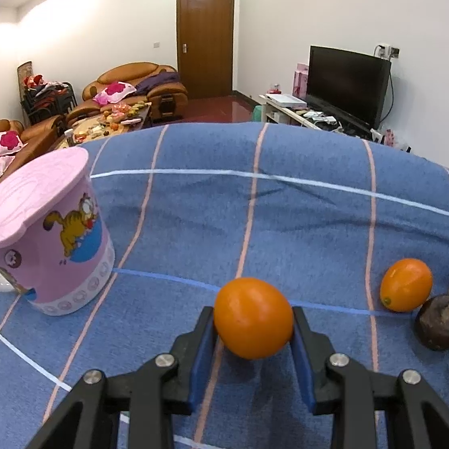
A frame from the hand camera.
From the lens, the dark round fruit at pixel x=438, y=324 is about 11.6 cm away.
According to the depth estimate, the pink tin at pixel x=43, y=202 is 8.6 cm from the camera.
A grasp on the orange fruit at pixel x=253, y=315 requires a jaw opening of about 3.4 cm.
